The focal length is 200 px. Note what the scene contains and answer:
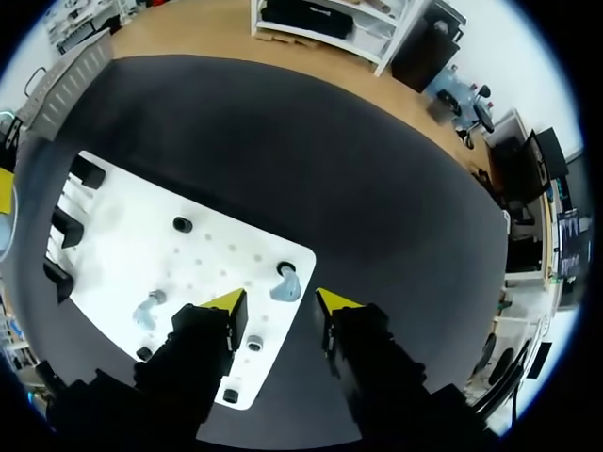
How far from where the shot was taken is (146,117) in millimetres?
156

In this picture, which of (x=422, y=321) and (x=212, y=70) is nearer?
(x=422, y=321)

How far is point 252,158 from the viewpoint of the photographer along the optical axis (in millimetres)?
160

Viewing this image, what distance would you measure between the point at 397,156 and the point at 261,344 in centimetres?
21.3

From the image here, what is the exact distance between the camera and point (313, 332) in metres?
0.140

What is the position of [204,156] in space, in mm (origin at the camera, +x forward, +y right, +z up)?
(156, -72, 55)

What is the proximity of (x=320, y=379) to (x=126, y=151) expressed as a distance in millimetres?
289

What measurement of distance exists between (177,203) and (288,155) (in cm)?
10.0

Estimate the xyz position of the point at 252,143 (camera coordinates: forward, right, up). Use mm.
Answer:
(163, -31, 66)

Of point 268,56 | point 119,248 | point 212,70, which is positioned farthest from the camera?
point 268,56

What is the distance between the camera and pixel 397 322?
0.149 m

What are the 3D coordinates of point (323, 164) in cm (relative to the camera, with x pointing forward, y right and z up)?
(16.7, 3.0, 4.8)

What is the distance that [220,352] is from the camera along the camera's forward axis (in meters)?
0.065

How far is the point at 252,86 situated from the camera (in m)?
0.176

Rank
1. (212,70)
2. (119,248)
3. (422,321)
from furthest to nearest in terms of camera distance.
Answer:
(212,70) > (422,321) > (119,248)

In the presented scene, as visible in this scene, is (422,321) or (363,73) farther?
(363,73)

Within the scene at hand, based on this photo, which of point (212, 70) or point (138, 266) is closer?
point (138, 266)

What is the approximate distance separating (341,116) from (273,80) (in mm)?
85

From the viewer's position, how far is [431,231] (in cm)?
17.1

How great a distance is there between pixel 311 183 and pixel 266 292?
0.093 m

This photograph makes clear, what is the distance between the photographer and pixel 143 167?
14.7 centimetres

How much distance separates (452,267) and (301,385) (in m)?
0.202

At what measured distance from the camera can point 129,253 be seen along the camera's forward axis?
12.7 cm
